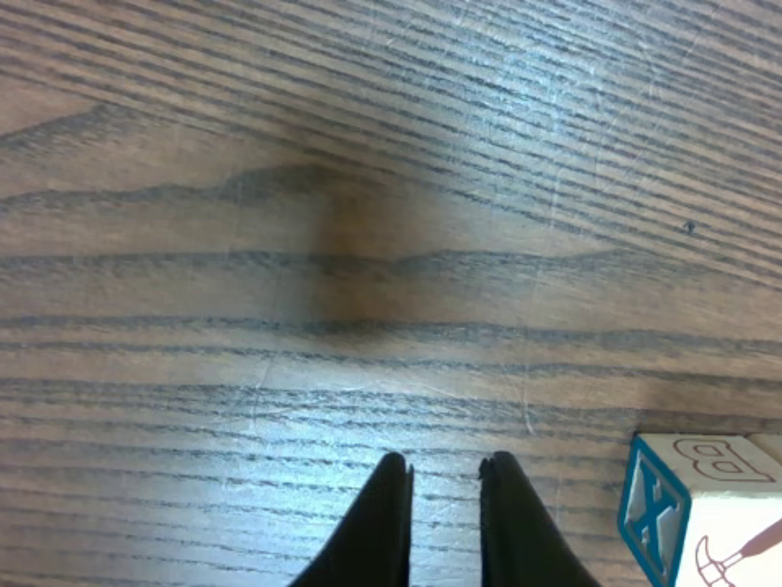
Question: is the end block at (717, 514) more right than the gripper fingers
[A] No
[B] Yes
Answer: [B]

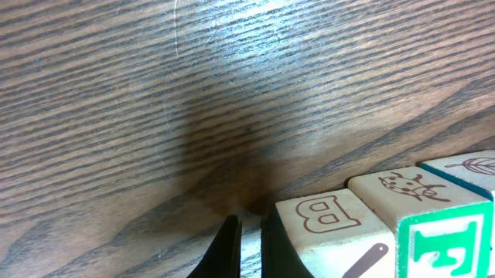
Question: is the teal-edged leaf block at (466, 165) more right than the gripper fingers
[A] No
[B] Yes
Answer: [B]

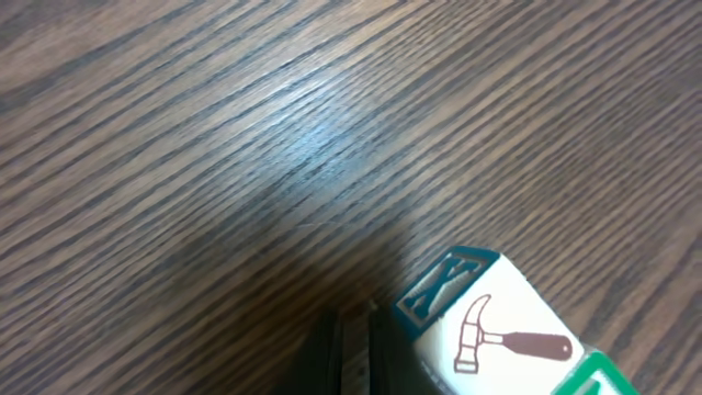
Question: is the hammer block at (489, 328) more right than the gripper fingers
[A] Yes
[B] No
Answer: [A]

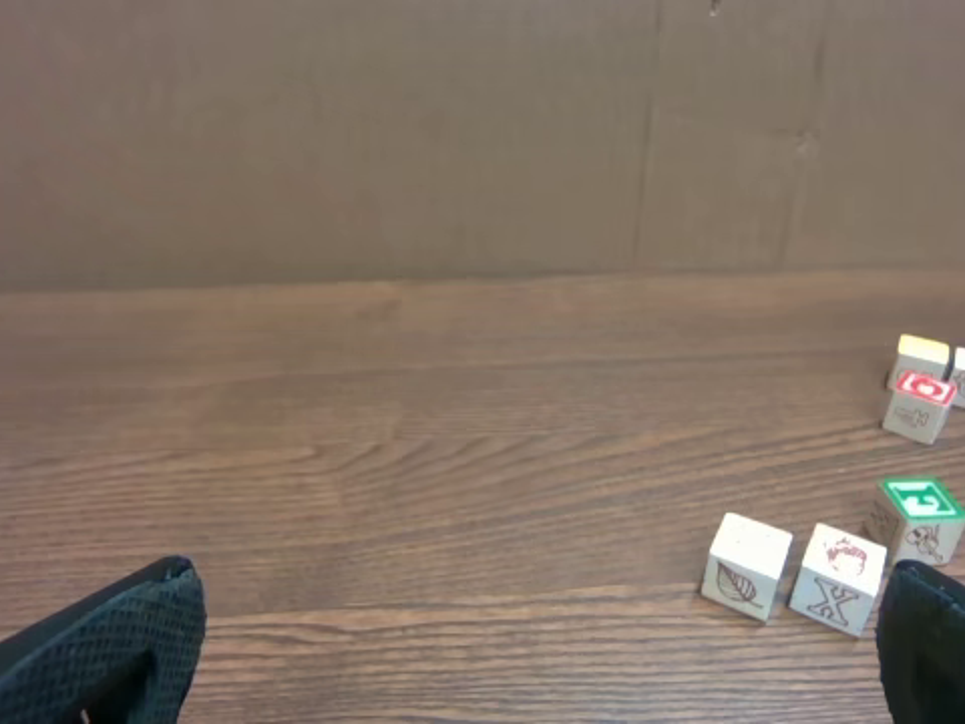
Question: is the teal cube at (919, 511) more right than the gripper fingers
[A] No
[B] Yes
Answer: [B]

